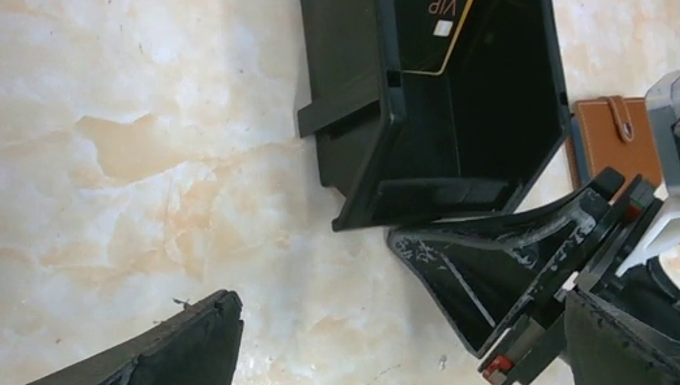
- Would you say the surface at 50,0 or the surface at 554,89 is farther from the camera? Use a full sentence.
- For the surface at 50,0 versus the surface at 554,89, the deeper object is the surface at 554,89.
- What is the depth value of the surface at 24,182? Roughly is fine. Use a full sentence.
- The surface at 24,182 lies at roughly 227 millimeters from the camera.
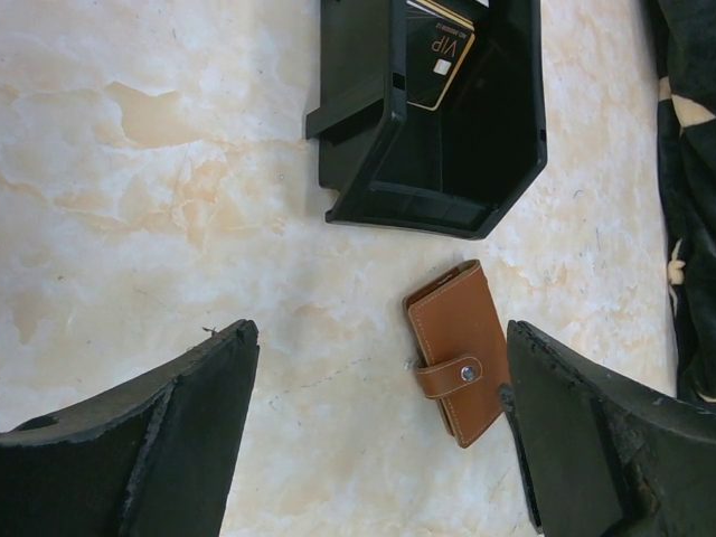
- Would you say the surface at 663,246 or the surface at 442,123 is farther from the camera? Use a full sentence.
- For the surface at 663,246 versus the surface at 442,123, the deeper object is the surface at 663,246.
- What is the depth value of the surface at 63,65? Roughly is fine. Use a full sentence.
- The surface at 63,65 lies at roughly 207 millimeters from the camera.
